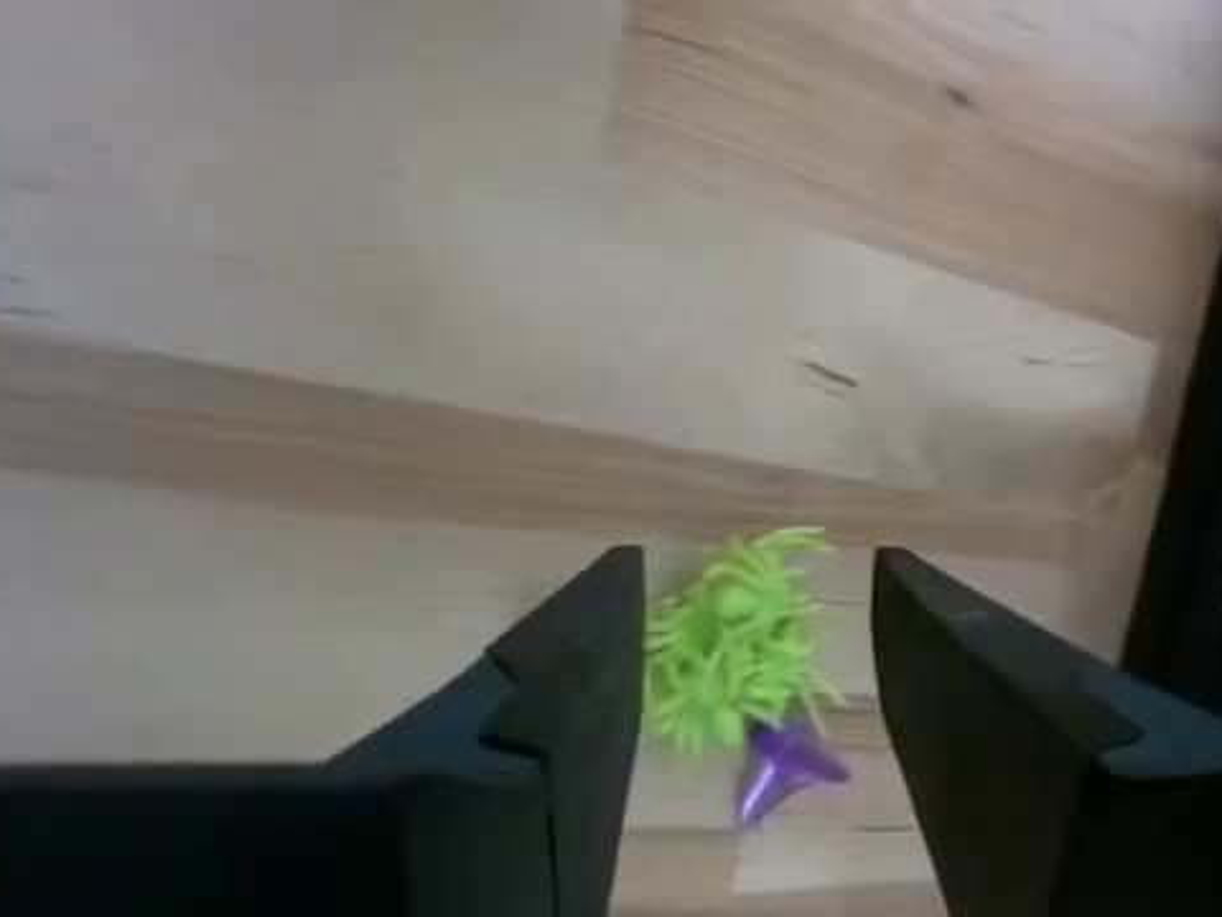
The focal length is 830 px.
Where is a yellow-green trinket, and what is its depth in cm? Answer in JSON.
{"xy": [742, 632], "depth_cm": 15.5}
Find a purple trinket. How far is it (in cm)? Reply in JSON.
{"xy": [785, 762], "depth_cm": 16.5}
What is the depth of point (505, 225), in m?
0.130
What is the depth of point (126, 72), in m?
0.108
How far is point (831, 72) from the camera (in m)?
0.148
